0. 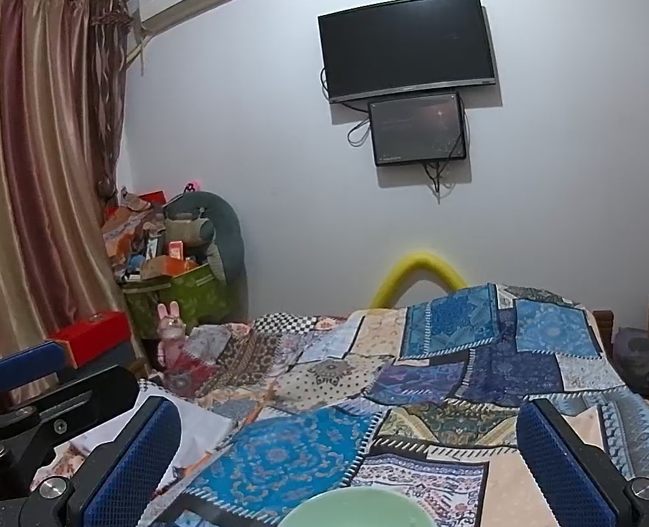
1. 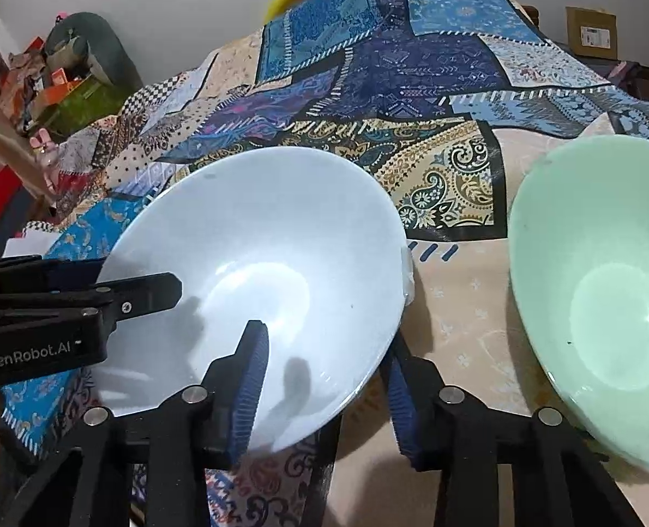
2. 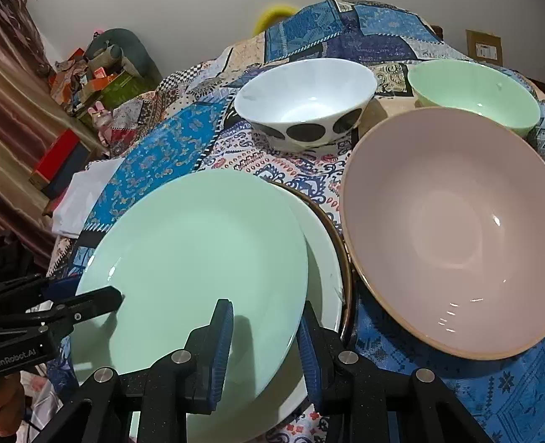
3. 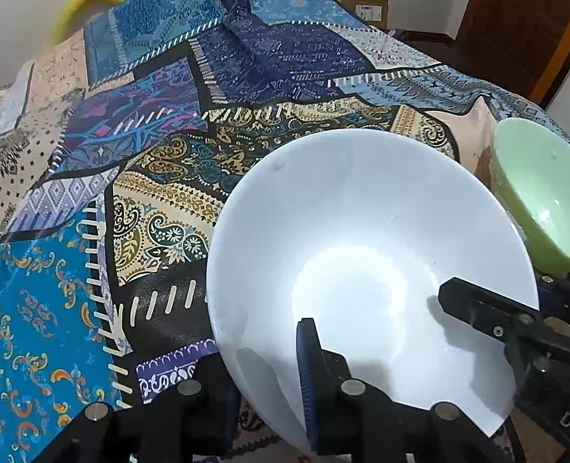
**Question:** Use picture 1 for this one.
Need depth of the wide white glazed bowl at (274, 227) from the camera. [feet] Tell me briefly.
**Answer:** Close to 0.6 feet.

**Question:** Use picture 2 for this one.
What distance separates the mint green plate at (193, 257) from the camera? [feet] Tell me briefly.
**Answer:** 0.5 feet from the camera.

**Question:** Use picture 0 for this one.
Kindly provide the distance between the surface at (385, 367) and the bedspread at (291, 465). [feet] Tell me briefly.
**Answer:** Approximately 1.3 feet.

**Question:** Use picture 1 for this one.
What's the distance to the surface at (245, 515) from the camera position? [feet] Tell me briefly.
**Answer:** 0.3 feet.

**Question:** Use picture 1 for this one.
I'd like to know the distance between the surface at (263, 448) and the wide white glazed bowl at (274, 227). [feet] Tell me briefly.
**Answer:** Estimated: 0.4 feet.

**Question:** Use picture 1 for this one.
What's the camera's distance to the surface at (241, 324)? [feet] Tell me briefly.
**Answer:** 0.5 feet from the camera.

